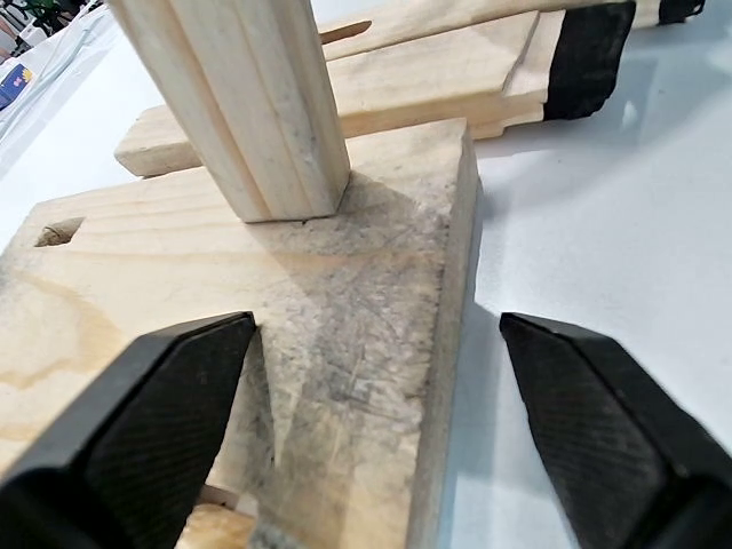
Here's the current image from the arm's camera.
Judging by eye, pixel 175,272 is 11.8 centimetres from the camera.
Judging by eye, pixel 216,33 is 7.4 centimetres from the camera.
Judging by eye, pixel 494,424 is 9.3 centimetres from the camera.
Judging by eye, pixel 396,309 is 8.5 centimetres from the camera.
Judging by eye, pixel 675,118 is 12.3 centimetres from the camera.
Judging by eye, pixel 519,374 is 8.6 centimetres from the camera.
The segment joining pixel 519,374 and pixel 175,272 has a length of 11.2 centimetres.
